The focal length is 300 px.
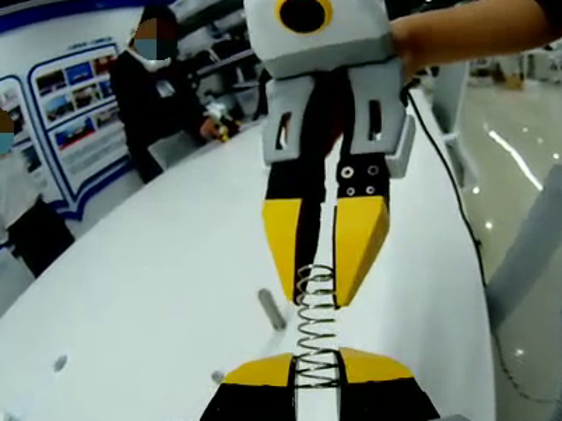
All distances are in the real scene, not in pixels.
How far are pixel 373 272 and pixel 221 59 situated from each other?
2.25 m

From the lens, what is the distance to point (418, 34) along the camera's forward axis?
7.41 inches

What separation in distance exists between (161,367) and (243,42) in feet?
8.09

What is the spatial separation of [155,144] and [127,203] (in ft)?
1.26

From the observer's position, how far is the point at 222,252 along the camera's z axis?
0.52m

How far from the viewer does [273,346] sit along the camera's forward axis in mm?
306

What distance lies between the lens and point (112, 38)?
6.784 feet

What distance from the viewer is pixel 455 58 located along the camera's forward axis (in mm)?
197

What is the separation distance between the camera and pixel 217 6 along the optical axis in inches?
80.14

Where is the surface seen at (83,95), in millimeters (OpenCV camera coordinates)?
(-1637, -928, 1897)

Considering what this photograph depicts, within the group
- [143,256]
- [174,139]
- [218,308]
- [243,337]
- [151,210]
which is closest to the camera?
[243,337]

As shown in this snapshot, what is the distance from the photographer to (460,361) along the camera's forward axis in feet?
0.68

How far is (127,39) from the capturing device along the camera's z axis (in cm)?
222.5

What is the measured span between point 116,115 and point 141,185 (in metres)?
0.68

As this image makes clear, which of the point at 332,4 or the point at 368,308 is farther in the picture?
the point at 368,308

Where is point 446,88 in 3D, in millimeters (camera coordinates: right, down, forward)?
(627, -475, 942)

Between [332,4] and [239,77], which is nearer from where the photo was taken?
[332,4]

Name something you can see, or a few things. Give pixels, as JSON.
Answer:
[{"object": "spring", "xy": [315, 326]}]
